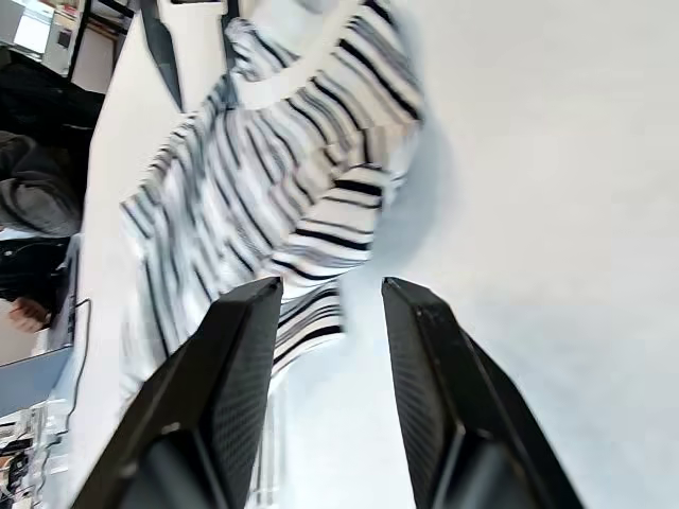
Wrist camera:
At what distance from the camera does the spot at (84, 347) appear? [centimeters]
56.1
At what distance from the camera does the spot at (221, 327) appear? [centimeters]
6.8
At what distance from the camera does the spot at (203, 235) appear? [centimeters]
24.0
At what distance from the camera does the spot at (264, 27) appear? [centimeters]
21.5
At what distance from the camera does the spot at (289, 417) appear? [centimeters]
16.7
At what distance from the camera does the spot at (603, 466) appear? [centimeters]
8.8
